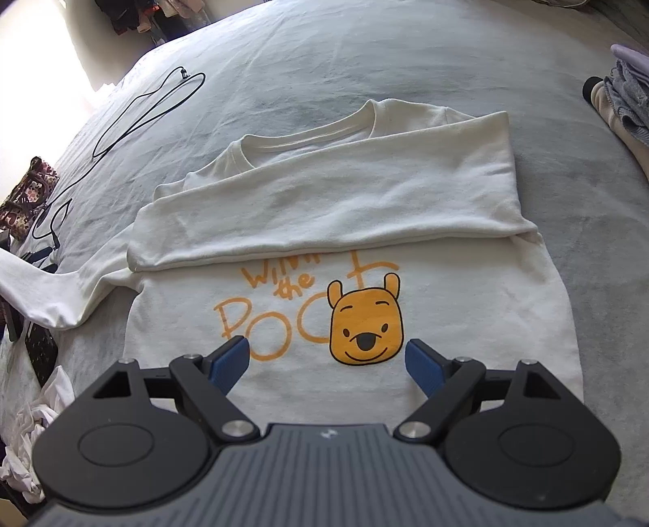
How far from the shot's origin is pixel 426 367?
10.5 cm

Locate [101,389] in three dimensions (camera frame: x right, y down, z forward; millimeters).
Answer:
(-64, 34, 63)

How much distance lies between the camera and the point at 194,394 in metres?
0.068

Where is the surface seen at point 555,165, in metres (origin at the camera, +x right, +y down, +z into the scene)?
(0.190, -0.086, 0.186)

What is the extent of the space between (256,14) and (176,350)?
113.4 centimetres

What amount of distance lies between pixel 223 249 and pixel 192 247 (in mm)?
42

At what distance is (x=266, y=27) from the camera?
0.591 meters

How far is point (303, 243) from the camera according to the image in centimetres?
21.3

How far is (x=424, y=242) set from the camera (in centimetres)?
19.0

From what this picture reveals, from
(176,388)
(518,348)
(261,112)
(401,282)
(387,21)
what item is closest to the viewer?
(176,388)

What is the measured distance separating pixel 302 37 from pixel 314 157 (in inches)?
16.13

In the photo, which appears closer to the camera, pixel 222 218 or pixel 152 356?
pixel 152 356

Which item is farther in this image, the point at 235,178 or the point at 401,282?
the point at 235,178

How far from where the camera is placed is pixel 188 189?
0.950 ft

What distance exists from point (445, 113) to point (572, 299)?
18.5 cm

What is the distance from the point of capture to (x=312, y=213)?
0.230 meters

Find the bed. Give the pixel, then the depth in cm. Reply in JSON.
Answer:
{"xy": [365, 61], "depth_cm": 33.6}

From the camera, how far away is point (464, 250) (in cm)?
17.8
